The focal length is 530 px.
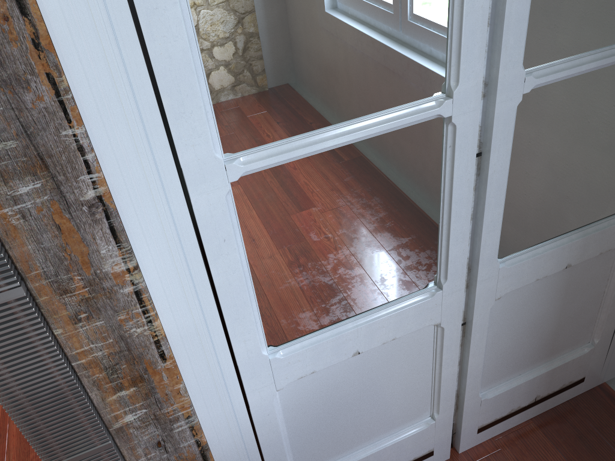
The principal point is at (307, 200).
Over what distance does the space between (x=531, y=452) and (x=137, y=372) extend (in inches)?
48.8

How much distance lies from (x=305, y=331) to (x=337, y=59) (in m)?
0.55

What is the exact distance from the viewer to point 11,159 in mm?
668

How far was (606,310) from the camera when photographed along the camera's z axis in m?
1.50

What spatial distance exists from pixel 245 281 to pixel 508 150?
0.55 m

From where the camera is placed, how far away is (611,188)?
1.23 metres

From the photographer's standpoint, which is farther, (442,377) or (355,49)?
(442,377)

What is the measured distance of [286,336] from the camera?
1.06m

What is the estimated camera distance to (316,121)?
2.74 feet

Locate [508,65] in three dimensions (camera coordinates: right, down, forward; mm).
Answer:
(342, -231, 904)

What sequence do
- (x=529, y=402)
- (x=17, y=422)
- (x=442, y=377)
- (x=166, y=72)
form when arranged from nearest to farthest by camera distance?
(x=166, y=72) → (x=17, y=422) → (x=442, y=377) → (x=529, y=402)

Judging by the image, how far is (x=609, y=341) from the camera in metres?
1.60

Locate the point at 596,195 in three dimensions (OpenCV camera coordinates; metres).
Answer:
(0.66, -0.01, 1.22)

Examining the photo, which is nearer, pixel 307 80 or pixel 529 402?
pixel 307 80

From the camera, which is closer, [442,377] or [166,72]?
[166,72]

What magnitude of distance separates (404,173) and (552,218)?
455 millimetres

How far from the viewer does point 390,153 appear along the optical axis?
0.92 m

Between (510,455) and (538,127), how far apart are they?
3.48ft

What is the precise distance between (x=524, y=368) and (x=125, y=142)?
4.25ft

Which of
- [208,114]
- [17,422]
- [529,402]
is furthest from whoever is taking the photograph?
[529,402]

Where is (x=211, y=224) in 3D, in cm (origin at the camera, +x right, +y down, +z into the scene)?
(-15, 4, 84)

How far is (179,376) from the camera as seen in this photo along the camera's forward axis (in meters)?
0.97

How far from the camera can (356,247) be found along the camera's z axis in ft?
3.31
